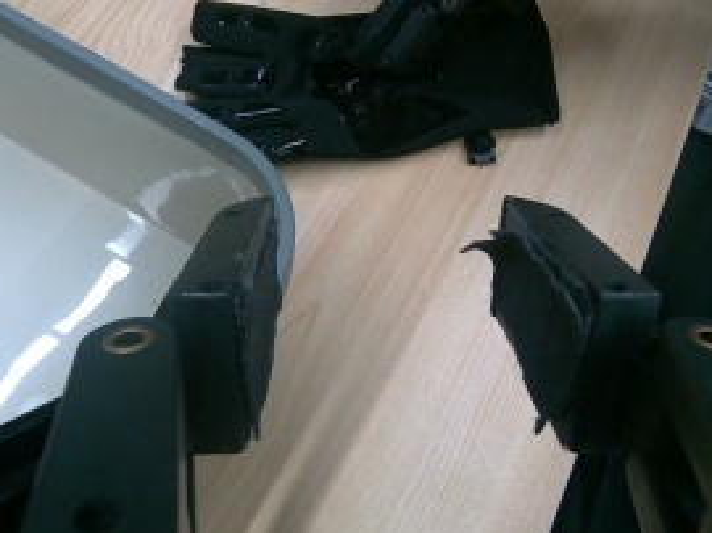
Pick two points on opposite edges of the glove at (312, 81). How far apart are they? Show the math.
Real span: about 18.6 cm
Opposite edges: (178, 79), (555, 85)
Span in the image = sqrt((555 - 178)^2 + (85 - 79)^2) = 377 px
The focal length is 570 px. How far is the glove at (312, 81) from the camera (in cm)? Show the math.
Depth = focal length * real span / span in the image = 570 * 18.6 / 377 = 28.1 cm
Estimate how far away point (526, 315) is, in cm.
9.8
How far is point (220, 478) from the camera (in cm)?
21.4
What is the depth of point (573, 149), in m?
0.30
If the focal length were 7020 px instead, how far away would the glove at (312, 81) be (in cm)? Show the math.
Depth = focal length * real span / span in the image = 7020 * 18.6 / 377 = 346.3 cm
